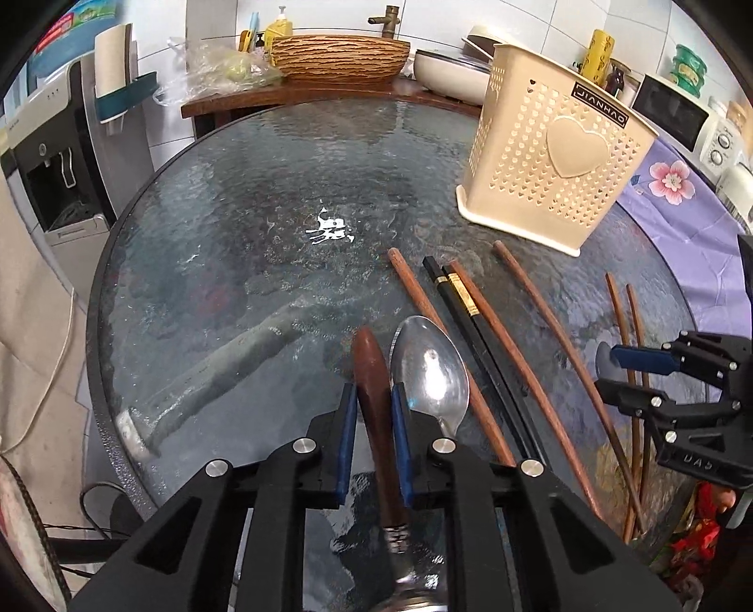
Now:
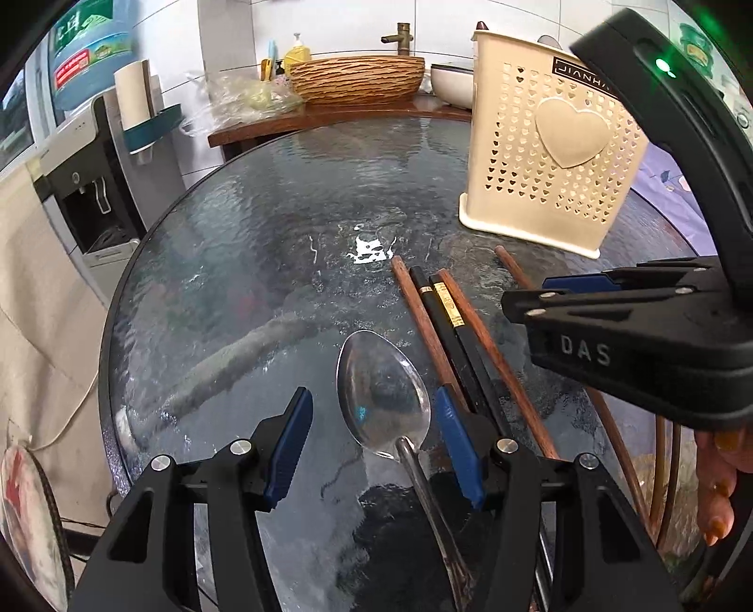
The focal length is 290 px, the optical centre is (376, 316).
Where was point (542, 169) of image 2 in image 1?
[543, 175]
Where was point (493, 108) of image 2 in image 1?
[511, 117]
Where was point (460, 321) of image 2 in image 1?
[475, 310]
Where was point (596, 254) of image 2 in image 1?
[577, 253]
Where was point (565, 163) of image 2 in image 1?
[565, 173]
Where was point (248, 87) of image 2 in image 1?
[227, 58]
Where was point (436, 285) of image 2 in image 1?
[450, 276]
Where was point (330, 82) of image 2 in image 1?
[313, 58]
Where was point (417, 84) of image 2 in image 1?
[399, 68]
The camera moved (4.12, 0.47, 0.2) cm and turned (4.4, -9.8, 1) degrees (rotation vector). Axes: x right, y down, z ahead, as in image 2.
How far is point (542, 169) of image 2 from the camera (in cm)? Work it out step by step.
Match in image 1: (543, 175)
Lens distortion: too large to triangulate
Estimated depth ≈ 16.0 cm
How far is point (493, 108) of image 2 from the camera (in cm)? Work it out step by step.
Match in image 1: (511, 117)
Lens distortion: too large to triangulate
Estimated depth ≈ 13.8 cm
